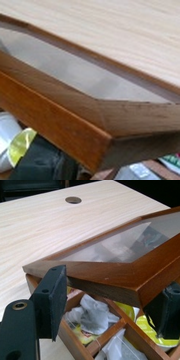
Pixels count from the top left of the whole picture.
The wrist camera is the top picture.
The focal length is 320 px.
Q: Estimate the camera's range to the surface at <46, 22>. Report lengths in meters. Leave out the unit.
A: 0.492
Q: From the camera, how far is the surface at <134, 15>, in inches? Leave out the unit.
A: 18.9
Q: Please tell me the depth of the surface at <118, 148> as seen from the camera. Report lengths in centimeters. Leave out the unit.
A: 7.0
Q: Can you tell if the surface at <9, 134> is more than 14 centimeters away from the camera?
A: Yes.
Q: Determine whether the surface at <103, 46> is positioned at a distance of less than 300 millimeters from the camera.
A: No.
